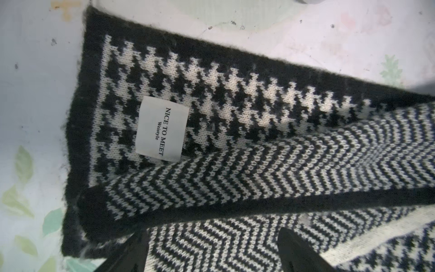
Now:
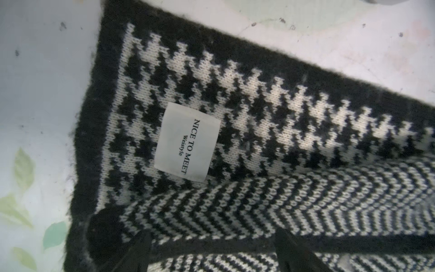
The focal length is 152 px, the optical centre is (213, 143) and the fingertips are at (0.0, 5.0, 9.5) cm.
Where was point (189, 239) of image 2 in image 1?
[167, 208]
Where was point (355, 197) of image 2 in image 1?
[301, 158]
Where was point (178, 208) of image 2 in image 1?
[153, 177]
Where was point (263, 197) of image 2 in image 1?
[225, 164]
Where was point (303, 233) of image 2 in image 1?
[265, 196]
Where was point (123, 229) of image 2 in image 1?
[108, 198]
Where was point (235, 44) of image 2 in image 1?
[194, 44]
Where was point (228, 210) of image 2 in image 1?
[195, 176]
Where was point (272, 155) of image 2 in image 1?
[236, 134]
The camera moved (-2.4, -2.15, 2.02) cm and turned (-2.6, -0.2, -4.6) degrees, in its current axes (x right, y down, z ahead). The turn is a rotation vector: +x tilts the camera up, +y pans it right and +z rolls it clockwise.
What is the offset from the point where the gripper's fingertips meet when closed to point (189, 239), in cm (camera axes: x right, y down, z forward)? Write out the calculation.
Same point in image 1: (167, 208)
Lens distortion: small
With the camera's turn undone = (167, 208) rotated by (2.6, 0.2, 4.6) degrees = (164, 196)
Shift in y = 196 - 239 = -43 px
Pixels from centre = 196 - 143 = 53 px
Depth = (focal length × move down - pixels from centre × move ahead) / shift = (152 × (-2.15) - 53 × 2.02) / (-43) = (-326.8 - 107.06) / (-43) = -433.86 / (-43) = 10.1 cm
Right of the camera ≈ -1.6 cm
Down from the camera ≈ 6.0 cm
From the fingertips = (right, down, depth) - fingertips = (-1.6, 6.0, 10.1) - (0.0, 5.0, 9.5) = (-1.6, 1.0, 0.6) cm
Between the fingers? maybe
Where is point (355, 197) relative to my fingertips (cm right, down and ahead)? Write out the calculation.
Same point in image 1: (301, 158)
Lens distortion: small
With the camera's turn undone = (301, 158) rotated by (2.6, 0.2, 4.6) degrees = (300, 158)
Shift in x = 300 - 355 = -55 px
Pixels from centre = 300 - 213 = 87 px
Depth = (focal length × move right - pixels from centre × move ahead) / shift = (152 × (-2.4) - 87 × 2.02) / (-55) = (-364.8 - 175.74) / (-55) = -540.54 / (-55) = 9.8 cm
Right of the camera ≈ 9.2 cm
Down from the camera ≈ 3.3 cm
From the fingertips = (right, down, depth) - fingertips = (9.2, 3.3, 9.8) - (0.0, 5.0, 9.5) = (9.2, -1.7, 0.3) cm
Between the fingers? no
